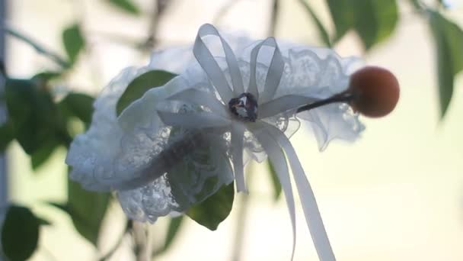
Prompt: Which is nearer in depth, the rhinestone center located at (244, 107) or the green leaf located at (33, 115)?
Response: the rhinestone center

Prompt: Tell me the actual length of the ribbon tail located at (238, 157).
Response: 1.1 inches

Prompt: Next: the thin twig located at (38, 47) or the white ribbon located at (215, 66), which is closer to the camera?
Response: the white ribbon

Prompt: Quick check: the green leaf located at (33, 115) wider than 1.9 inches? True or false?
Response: false

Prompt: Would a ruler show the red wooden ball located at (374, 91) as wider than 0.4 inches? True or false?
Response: true

